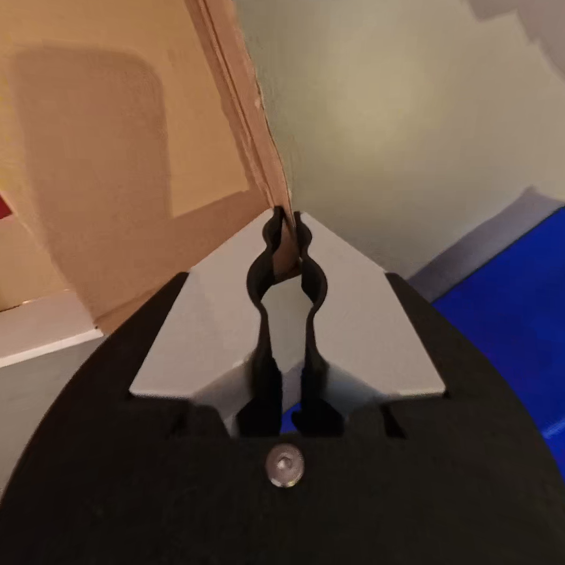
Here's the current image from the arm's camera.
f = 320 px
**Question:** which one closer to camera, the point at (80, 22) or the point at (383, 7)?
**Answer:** the point at (80, 22)

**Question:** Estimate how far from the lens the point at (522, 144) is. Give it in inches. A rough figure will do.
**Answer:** 7 in

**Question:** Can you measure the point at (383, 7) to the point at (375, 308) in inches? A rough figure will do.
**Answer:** 6 in

